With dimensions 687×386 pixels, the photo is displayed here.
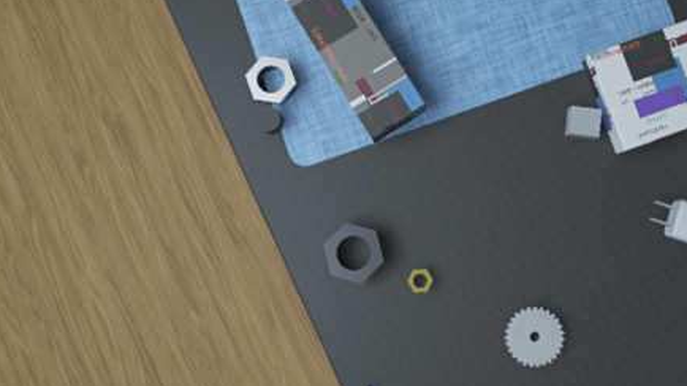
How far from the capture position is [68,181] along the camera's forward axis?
1571mm

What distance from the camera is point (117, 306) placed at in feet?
5.088

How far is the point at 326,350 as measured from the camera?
587 millimetres

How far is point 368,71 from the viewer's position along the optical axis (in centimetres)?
55.3

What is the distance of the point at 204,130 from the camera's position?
154.8 centimetres

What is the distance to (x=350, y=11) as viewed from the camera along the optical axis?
0.556 meters

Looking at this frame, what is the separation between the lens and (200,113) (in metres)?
1.551

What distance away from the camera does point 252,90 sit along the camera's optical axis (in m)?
0.583

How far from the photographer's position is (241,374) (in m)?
1.521

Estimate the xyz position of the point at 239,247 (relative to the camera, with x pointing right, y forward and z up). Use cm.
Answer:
(-19.2, 153.2, -10.1)
